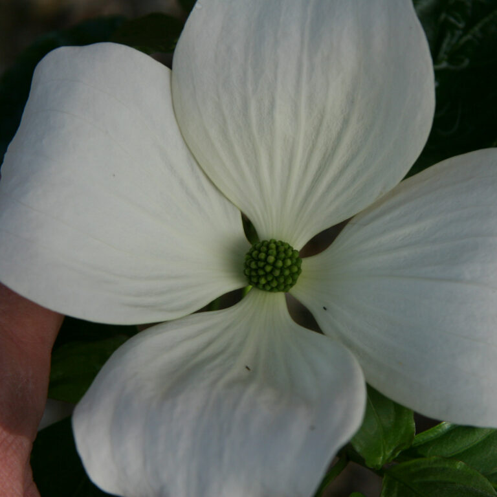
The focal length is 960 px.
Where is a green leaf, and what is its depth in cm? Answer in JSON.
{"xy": [383, 430], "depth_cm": 17.7}
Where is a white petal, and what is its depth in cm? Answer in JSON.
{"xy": [220, 406], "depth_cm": 15.9}
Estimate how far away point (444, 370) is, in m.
0.164
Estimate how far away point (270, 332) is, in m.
0.184
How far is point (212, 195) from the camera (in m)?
0.194
